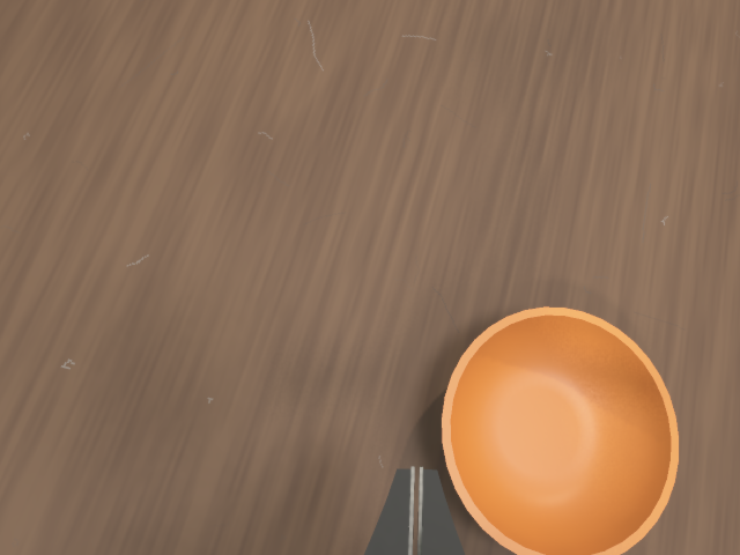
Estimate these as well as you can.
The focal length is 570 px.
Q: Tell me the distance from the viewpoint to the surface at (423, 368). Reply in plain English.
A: From the lens, the surface at (423, 368) is about 22.0cm away.
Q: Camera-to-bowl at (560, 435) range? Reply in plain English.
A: In this image, the depth of the bowl at (560, 435) is roughly 21.4cm.
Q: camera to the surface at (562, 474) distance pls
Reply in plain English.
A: The photo places the surface at (562, 474) at a depth of 21.0cm.
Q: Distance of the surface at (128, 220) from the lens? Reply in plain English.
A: Seen from the camera, the surface at (128, 220) lies at a depth of 22.5cm.
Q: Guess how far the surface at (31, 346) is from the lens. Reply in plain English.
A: From the lens, the surface at (31, 346) is about 20.9cm away.
